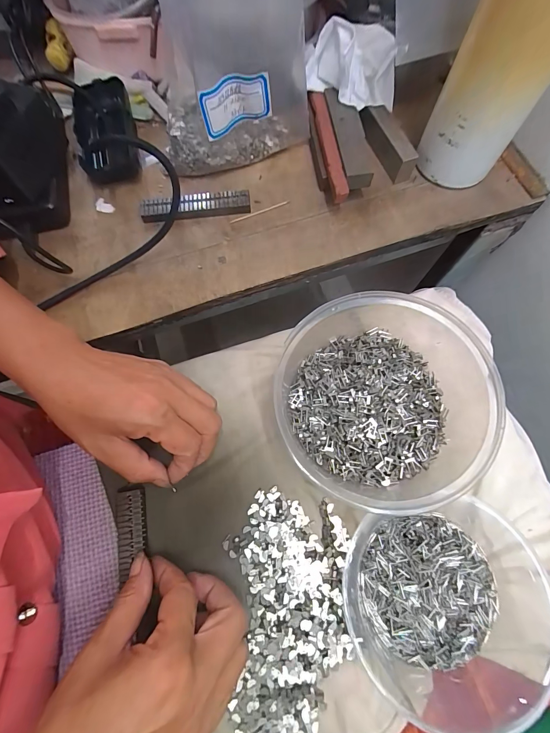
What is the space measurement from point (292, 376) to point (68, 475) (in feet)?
0.641

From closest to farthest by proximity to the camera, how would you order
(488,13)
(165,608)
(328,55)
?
1. (165,608)
2. (488,13)
3. (328,55)

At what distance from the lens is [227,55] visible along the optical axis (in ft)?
0.951

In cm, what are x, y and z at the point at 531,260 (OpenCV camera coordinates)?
(27.6, -11.4, 34.7)

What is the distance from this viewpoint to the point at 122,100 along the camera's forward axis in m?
0.318

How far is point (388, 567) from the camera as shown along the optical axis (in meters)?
0.222

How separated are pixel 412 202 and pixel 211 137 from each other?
186mm

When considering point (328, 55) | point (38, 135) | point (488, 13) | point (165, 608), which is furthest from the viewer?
point (328, 55)

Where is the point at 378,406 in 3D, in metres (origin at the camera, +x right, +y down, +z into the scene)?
(0.069, 0.027, 0.214)

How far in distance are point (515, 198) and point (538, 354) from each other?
0.194m

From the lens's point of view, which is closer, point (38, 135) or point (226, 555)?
point (226, 555)

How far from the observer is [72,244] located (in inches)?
11.37

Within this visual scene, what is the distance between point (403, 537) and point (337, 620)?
0.238ft

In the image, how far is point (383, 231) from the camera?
0.941 ft

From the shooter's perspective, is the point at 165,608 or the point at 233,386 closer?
the point at 165,608

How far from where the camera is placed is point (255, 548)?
236 millimetres

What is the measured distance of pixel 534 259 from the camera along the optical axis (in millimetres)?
345

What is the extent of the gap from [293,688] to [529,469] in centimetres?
23.4

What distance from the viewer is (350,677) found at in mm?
208

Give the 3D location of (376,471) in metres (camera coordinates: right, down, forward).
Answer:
(0.068, 0.070, 0.215)

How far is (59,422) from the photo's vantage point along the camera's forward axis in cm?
20.0

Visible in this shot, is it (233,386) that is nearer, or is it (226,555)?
(226,555)

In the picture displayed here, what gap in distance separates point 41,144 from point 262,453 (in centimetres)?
30.8
